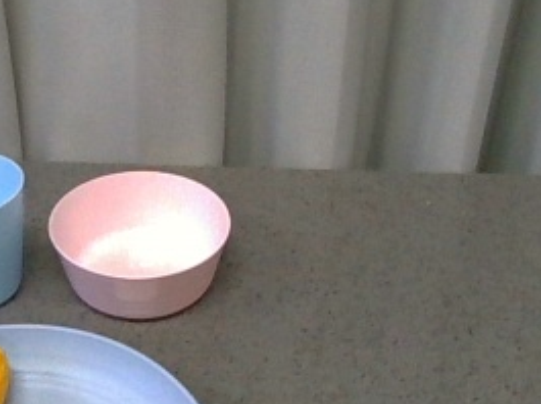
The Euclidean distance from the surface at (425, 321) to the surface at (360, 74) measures 23 cm.
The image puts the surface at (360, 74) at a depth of 68 cm.
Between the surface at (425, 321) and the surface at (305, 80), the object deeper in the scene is the surface at (305, 80).
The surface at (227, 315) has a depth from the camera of 53 cm.
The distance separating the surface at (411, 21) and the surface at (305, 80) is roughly 10 cm.
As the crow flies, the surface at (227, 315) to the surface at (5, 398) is 15 cm.
